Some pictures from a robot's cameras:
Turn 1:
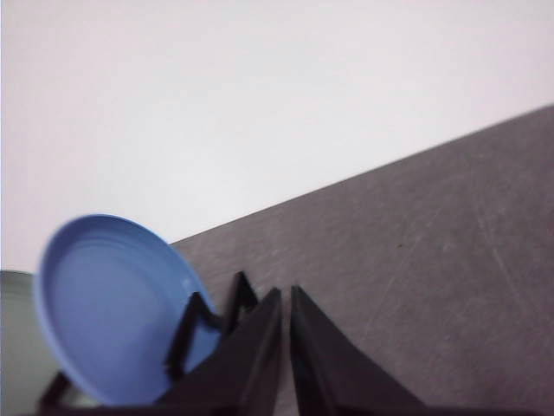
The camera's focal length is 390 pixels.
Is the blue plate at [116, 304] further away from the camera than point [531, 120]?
Nope

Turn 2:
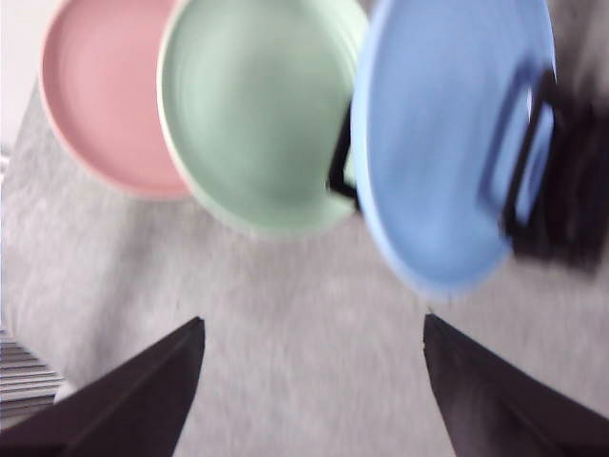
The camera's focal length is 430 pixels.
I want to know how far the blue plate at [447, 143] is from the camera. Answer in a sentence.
The blue plate at [447, 143] has a depth from the camera of 269 millimetres.

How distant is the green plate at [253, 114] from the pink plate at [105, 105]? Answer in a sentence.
The distance from the pink plate at [105, 105] to the green plate at [253, 114] is 162 millimetres.

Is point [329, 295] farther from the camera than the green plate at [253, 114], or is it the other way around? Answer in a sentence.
Checking point [329, 295] against the green plate at [253, 114], the farther from the camera turns out to be point [329, 295].

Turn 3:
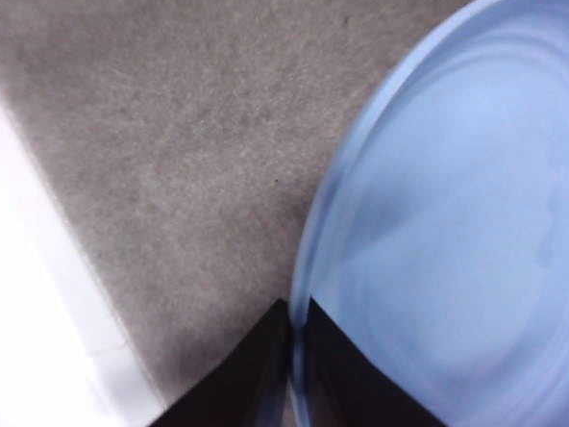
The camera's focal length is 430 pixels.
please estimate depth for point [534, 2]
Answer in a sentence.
Relative to the camera, point [534, 2] sits at a depth of 127 millimetres.

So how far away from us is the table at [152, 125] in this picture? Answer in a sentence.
Seen from the camera, the table at [152, 125] lies at a depth of 169 millimetres.

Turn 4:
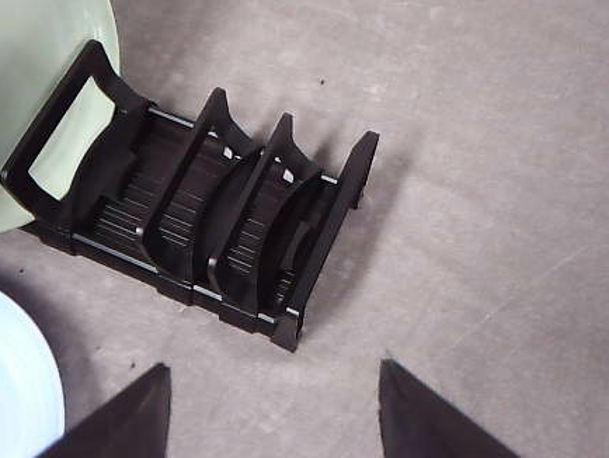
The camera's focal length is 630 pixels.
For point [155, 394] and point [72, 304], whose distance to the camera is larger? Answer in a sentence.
Of point [155, 394] and point [72, 304], the camera is farther from point [72, 304].

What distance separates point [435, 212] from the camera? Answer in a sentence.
Point [435, 212] lies at roughly 423 millimetres from the camera.

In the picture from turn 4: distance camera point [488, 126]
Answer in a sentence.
Point [488, 126] has a depth from the camera of 449 millimetres.

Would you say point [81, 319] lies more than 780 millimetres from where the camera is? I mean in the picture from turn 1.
Nope

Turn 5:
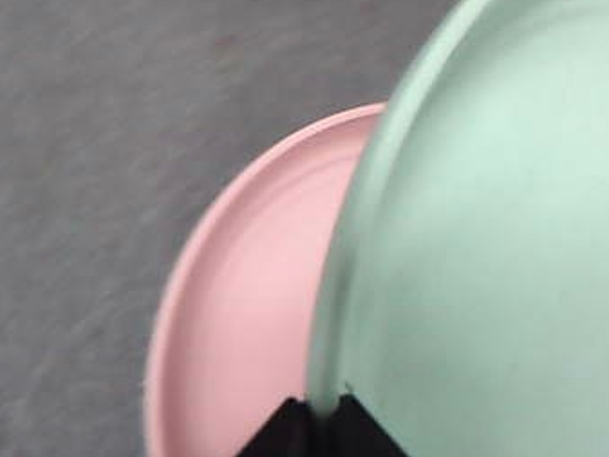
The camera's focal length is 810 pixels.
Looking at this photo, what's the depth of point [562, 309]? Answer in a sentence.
Point [562, 309] sits 162 millimetres from the camera.

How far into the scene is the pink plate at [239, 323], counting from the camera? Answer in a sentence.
The camera's distance to the pink plate at [239, 323] comes out to 283 millimetres.

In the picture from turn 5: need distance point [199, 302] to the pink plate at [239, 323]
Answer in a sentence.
Point [199, 302] and the pink plate at [239, 323] sit about 16 millimetres from each other.

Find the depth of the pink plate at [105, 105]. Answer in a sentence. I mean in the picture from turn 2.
The pink plate at [105, 105] appears at a camera distance of 396 millimetres.

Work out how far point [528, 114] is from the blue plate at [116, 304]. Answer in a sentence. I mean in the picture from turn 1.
The distance of point [528, 114] from the blue plate at [116, 304] is about 693 millimetres.

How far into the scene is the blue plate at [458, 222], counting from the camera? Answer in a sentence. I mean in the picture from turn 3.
The distance between the lens and the blue plate at [458, 222] is 157 millimetres.

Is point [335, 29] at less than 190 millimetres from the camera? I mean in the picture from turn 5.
Nope

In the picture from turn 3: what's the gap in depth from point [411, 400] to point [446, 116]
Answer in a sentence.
Relative to the camera, point [446, 116] is deeper than point [411, 400] by 71 millimetres.

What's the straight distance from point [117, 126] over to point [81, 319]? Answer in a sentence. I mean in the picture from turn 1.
Measured in 3D, the distance from point [117, 126] to point [81, 319] is 479 millimetres.

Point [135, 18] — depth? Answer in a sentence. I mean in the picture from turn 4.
From where the picture was taken, point [135, 18] is about 476 millimetres away.

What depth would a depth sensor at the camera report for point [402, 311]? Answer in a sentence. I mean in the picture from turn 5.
Seen from the camera, point [402, 311] lies at a depth of 143 millimetres.

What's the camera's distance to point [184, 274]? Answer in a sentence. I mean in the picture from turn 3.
The depth of point [184, 274] is 172 millimetres.

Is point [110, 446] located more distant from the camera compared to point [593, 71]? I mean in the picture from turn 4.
Nope

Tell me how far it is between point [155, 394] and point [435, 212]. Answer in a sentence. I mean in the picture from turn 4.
The distance of point [155, 394] from point [435, 212] is about 339 millimetres.

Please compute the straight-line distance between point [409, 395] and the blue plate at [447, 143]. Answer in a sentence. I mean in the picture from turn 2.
From point [409, 395] to the blue plate at [447, 143] it is 198 millimetres.

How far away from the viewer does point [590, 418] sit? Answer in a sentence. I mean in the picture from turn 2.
The depth at point [590, 418] is 72 millimetres.

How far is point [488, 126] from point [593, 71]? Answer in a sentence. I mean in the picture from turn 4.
The estimated distance from point [593, 71] to point [488, 126] is 94 millimetres.

